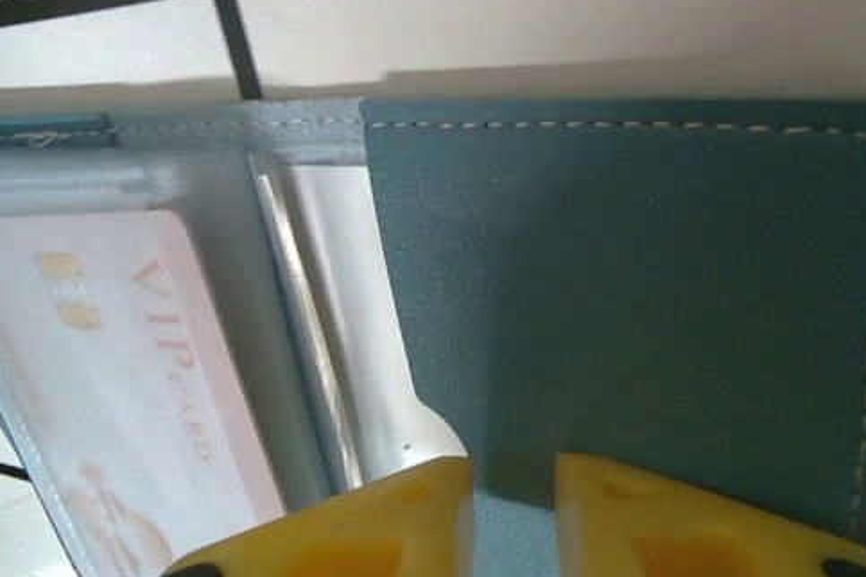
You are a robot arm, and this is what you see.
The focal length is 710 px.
How would you describe where the thin credit card is, relative to the fingers, on all three gripper axes? (in cm) Round it.
Answer:
left by 6 centimetres, up by 2 centimetres and forward by 1 centimetre
